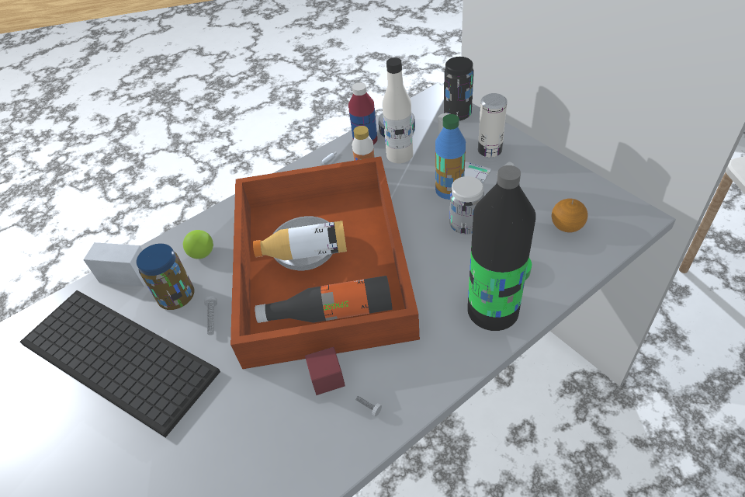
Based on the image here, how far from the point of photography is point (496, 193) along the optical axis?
793mm

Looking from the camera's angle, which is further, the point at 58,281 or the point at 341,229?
the point at 58,281

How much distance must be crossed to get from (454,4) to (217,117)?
60.70 inches

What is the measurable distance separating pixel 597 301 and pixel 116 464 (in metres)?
1.232

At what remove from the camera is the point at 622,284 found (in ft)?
4.799

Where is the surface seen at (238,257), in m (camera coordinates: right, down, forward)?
(-0.238, 0.016, 1.036)

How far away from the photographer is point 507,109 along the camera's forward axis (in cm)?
146.4

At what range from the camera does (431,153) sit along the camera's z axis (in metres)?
1.300

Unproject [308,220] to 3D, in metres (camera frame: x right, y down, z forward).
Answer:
(-0.126, -0.054, 1.141)

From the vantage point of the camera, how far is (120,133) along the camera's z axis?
2.762 metres

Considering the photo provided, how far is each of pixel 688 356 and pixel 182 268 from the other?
1.496m

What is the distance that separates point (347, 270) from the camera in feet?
3.572

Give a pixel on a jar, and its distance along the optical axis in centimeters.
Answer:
(464, 203), 106.5 centimeters

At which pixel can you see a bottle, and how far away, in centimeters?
[331,302], 97.5 centimeters

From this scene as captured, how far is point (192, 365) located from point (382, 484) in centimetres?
81.8

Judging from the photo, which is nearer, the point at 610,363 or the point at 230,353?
the point at 230,353

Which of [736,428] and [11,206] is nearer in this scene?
[736,428]

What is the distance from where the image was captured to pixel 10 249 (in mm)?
2298

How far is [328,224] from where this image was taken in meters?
1.042
